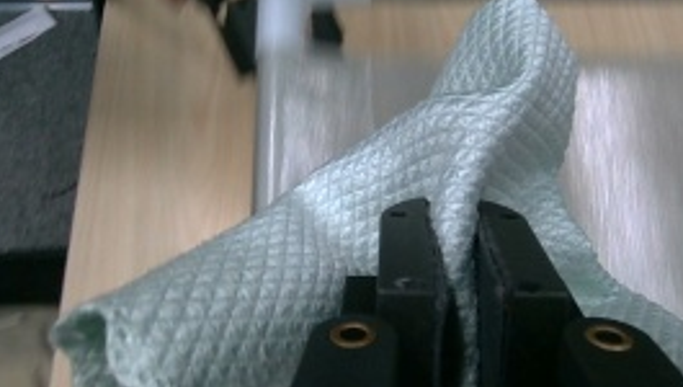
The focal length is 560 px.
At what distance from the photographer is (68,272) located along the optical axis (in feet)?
1.04

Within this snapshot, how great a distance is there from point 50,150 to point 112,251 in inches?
33.36

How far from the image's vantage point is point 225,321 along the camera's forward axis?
8.9 centimetres

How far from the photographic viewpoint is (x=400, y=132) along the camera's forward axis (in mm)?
123

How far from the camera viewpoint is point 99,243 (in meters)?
0.32

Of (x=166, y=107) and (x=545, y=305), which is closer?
(x=545, y=305)

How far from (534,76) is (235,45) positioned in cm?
9.0

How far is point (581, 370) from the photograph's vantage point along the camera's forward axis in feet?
0.20

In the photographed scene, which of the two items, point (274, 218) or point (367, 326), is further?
point (274, 218)

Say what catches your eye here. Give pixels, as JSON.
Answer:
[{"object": "cloth", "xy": [362, 269]}]

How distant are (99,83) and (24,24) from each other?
964mm

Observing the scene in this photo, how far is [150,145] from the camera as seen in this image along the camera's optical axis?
34.6 centimetres

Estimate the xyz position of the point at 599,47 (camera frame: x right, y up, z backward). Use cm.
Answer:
(17.4, 9.8, -36.4)

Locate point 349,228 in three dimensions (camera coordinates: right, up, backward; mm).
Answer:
(2, -7, -114)

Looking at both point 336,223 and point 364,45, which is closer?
point 336,223

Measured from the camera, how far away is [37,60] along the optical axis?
113.5cm

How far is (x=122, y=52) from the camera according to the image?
373mm

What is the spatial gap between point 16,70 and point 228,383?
4.034ft
